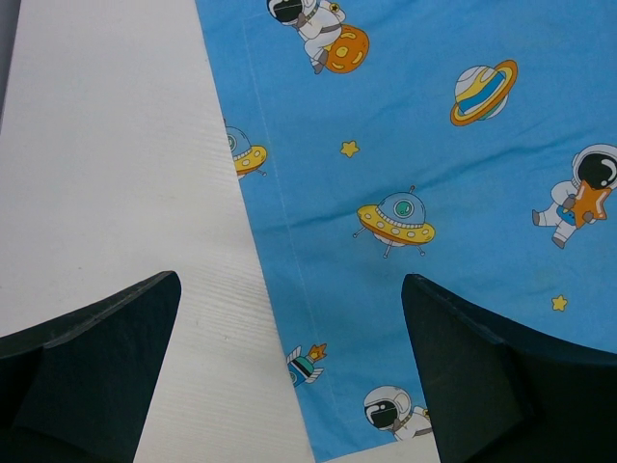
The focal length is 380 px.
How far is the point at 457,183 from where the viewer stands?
0.885 feet

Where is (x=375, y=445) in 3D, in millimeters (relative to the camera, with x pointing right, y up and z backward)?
(56, -160, -289)

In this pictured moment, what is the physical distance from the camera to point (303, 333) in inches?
11.16

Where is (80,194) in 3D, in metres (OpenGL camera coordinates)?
(-0.169, 0.033, -0.284)

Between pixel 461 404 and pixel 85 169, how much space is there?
0.962 ft

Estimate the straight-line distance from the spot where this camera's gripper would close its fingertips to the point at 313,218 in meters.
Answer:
0.131

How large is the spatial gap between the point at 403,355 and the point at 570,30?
0.849 feet

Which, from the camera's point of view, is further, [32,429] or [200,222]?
[200,222]

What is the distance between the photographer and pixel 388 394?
285 millimetres

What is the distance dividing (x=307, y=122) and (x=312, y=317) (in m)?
0.144

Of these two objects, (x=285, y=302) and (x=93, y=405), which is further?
(x=285, y=302)

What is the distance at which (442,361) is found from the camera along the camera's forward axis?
10.6 centimetres

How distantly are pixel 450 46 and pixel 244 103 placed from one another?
152 mm

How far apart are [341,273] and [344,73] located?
0.144m

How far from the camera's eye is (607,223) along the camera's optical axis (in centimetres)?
26.8

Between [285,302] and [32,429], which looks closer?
[32,429]

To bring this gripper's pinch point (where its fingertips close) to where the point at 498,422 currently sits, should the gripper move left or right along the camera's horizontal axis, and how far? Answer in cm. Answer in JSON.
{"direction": "right", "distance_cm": 4.5}

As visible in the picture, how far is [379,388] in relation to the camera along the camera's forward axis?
0.935 feet

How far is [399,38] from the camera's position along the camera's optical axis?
10.40 inches

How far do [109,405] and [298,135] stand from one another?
216mm

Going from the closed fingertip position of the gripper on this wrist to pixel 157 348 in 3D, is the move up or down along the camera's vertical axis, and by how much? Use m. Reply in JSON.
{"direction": "down", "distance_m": 0.021}

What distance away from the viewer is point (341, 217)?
0.903 feet

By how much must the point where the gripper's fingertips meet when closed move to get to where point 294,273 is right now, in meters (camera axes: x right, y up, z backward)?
(-0.001, -0.009, -0.131)

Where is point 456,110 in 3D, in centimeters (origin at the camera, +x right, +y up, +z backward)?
(10.9, 9.1, -26.6)

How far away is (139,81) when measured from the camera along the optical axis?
275mm
